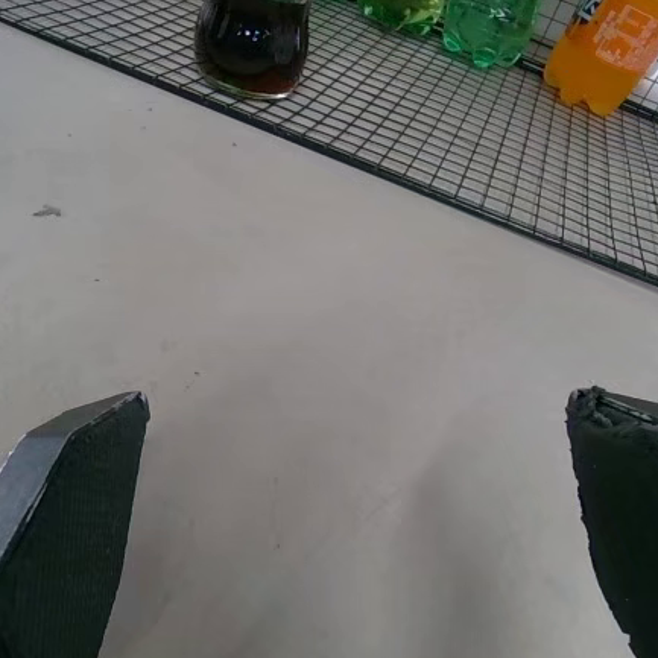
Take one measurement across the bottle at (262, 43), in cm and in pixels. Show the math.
Physical size ~ 5.1 cm
Opposite edges: (195, 39), (307, 46)
Apparent size = sqrt((307 - 195)**2 + (46 - 39)**2) = 112 px
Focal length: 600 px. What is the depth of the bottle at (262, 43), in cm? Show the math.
Distance from the camera = focal length * physical size / apparent size = 600 * 5.1 / 112 = 27.3 cm
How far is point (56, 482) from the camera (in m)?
0.07
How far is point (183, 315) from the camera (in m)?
0.17
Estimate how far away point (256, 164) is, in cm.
24.7
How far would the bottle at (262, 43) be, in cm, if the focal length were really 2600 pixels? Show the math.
Distance from the camera = focal length * physical size / apparent size = 2600 * 5.1 / 112 = 118.4 cm
